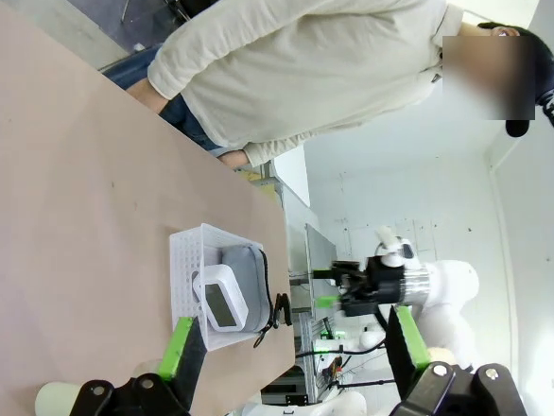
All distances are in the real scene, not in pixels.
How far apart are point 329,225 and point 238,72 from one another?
3.075m

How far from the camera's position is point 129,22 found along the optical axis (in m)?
1.657

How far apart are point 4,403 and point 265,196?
0.950 m

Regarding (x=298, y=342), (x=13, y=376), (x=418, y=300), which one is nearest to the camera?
(x=13, y=376)

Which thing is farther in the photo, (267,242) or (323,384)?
(323,384)

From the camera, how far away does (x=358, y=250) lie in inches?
136.70

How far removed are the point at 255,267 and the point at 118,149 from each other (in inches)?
15.27

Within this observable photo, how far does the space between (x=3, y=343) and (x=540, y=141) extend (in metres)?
3.246

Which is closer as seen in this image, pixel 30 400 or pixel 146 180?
pixel 30 400

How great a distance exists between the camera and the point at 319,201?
146.15 inches

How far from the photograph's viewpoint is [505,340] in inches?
107.48

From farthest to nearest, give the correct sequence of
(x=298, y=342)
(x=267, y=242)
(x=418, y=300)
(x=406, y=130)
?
(x=406, y=130), (x=298, y=342), (x=267, y=242), (x=418, y=300)

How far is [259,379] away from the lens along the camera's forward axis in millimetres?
846

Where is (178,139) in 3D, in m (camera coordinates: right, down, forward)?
(-0.200, -0.140, 0.667)

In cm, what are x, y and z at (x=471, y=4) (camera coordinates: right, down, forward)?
(129.5, -135.7, 172.7)

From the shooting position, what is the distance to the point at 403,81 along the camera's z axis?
662 millimetres

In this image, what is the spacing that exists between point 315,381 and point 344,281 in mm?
1631

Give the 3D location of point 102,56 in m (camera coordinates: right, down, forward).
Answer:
(-0.867, -0.767, 1.446)

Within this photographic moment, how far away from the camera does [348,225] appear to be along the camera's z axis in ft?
11.692

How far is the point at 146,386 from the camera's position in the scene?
0.300ft

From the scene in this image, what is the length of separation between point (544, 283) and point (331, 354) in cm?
200.5

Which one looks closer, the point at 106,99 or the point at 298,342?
the point at 106,99

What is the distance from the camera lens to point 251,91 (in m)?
0.685
